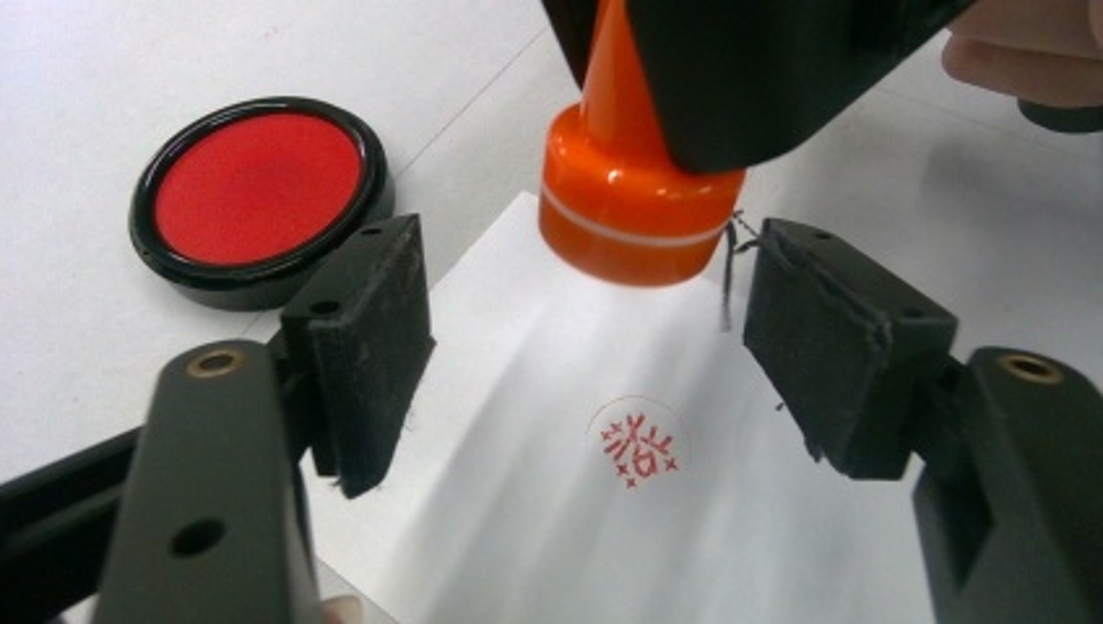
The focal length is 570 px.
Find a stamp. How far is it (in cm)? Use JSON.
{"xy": [630, 196], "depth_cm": 6.9}
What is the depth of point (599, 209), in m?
0.070
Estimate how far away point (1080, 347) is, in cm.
14.0
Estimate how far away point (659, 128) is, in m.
0.063
